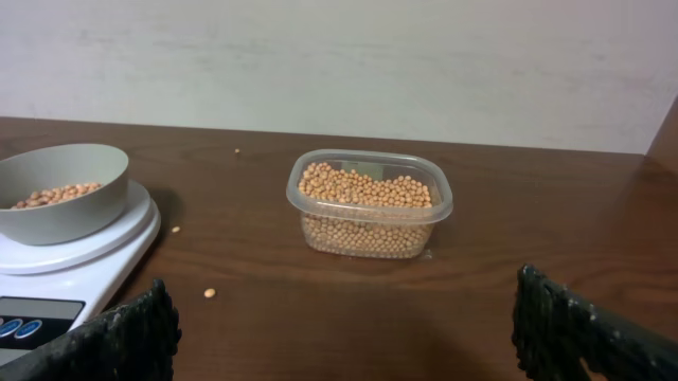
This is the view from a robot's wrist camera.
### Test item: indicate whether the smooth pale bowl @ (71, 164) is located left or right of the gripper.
left

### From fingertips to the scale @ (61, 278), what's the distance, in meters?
0.292 m

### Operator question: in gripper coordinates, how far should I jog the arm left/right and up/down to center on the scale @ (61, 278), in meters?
0.225 m left, then 0.111 m down

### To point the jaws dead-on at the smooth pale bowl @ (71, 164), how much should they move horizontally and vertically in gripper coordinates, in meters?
0.271 m left, then 0.050 m down

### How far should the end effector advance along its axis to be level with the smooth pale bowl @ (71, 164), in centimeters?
25.1 cm

